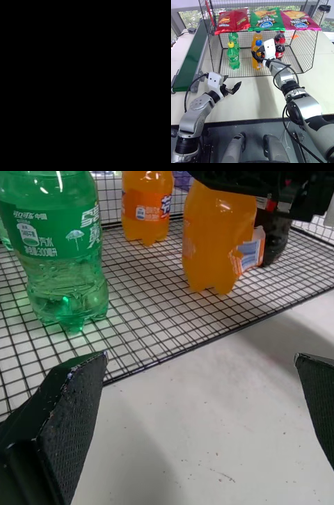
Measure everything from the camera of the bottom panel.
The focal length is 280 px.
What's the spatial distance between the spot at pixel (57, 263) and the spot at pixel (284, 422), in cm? about 18.6 cm
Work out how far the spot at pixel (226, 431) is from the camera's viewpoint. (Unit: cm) about 17.1 cm
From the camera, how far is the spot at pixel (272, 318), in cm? about 26.3 cm
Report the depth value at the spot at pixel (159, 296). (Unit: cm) about 27.8 cm
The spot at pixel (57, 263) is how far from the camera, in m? about 0.188 m
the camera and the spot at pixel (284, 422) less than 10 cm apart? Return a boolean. false
